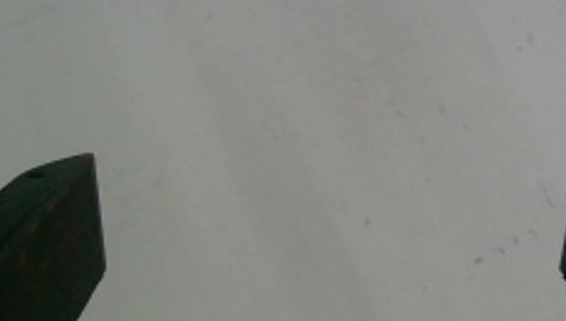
Q: how far away is the point at <90, 45> from the point at <522, 134>
I need it in millimetres.
A: Close to 211 mm.
Q: How far from the point at <238, 287> is the point at <374, 13> (millimetres)?
A: About 146 mm, straight-line.
Q: I'm checking: the point at <505, 233> further than 200 mm from the camera?
A: yes
Q: Is the point at <374, 13> in excess of 450 mm from the lens?
A: no
Q: What is the depth value of the point at <238, 287> (millimetres)?
A: 251 mm or so.
Q: Depth of the point at <90, 45> from the viewer (millimetres)?
A: About 250 mm from the camera.
